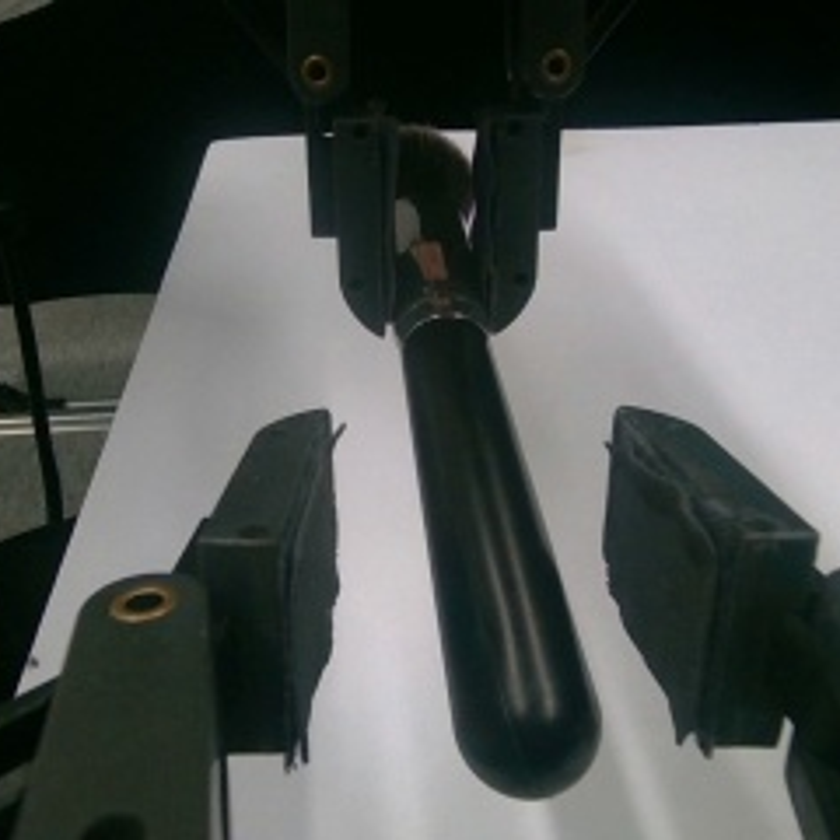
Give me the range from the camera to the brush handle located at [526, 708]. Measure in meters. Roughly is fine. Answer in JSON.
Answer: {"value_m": 0.07}
